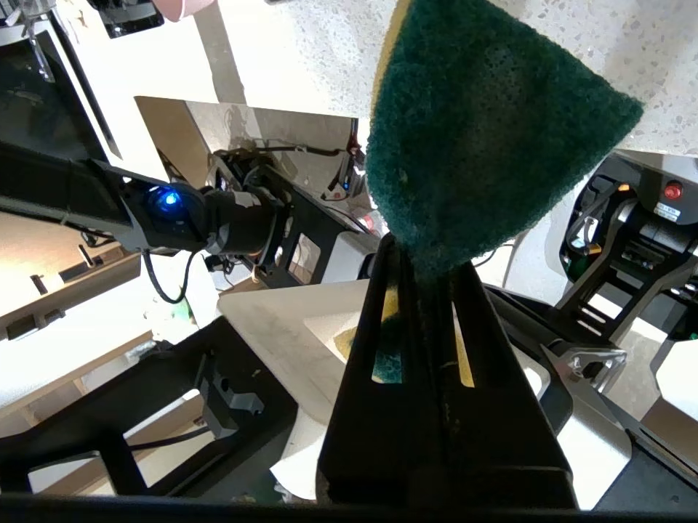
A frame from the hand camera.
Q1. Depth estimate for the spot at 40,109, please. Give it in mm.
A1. 1198 mm

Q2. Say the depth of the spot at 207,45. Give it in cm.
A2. 56.2 cm

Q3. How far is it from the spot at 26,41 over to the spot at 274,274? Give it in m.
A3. 0.926 m

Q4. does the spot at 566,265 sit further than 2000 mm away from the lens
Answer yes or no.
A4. no

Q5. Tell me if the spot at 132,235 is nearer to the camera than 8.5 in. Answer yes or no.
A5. no

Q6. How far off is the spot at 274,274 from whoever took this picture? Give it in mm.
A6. 669 mm

